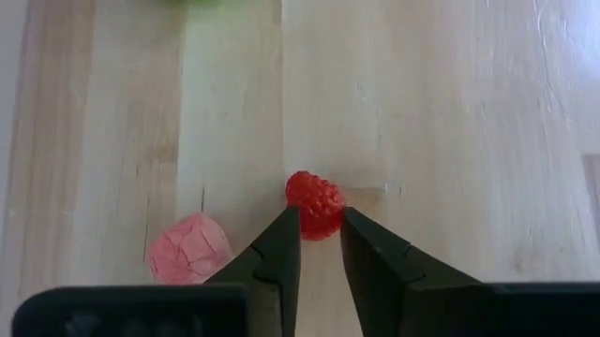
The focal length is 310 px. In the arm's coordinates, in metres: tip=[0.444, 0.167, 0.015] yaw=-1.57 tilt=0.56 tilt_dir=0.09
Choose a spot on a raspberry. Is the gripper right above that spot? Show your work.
Raspberry: pixel (313, 195)
Spot straight below the gripper: (326, 219)
Gap right in the picture: about -0.005 m
Gap up in the picture: about 0.009 m
Picture right, in the arm's axes = (cos(yaw), sin(yaw)) = (cos(-1.57), sin(-1.57)) = (0.001, -1.000)
Picture up, in the arm's axes = (-sin(yaw), cos(yaw)) = (1.000, 0.001)
Move = gap right * picture right + gap up * picture up = -0.005 * (0.001, -1.000) + 0.009 * (1.000, 0.001) = (0.009, 0.005) m
New position = tip + move = (0.444, 0.167) + (0.009, 0.005) = (0.453, 0.172) m
Distance to move = sqrt(0.009^2 + 0.005^2) = 0.010 m
Lined up (within 0.02 m)? 0.010 < 0.02, so yes
